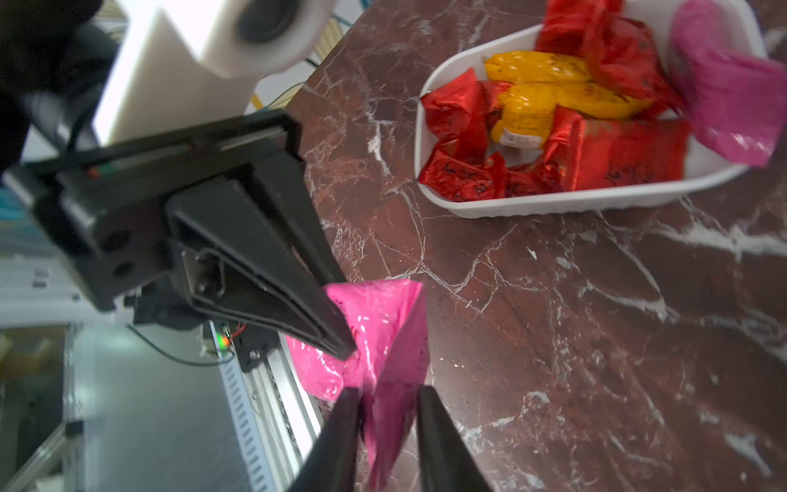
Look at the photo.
Question: If the gripper moved straight forward, would it pass the crinkled pink foil sachet at [383, 315] at a distance of at most 0.012 metres? Return a boolean.
Answer: false

Question: Which side of the image would the crinkled pink foil sachet at [383, 315] move toward on its way to the white wrist-camera housing at [221, 42], the left or the right?
Answer: left

Question: Is advancing the gripper 0.04 metres enough to take its fingertips past the white wrist-camera housing at [221, 42]? Return a boolean.
Answer: true

Question: On screen, must the crinkled pink foil sachet at [383, 315] move down or up to reach the white wrist-camera housing at [221, 42]?
Answer: up

